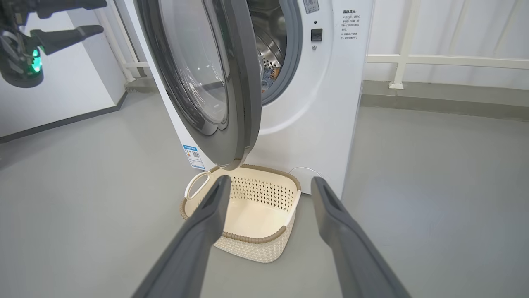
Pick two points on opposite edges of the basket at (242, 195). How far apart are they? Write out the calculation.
True size ≈ 23.1 cm
Edges: (226, 251), (251, 165)
Size in the image = √((251 − 226)² + (251 − 165)²) = 90 px
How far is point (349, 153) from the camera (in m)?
0.481
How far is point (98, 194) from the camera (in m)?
0.749
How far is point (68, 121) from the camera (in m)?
1.424
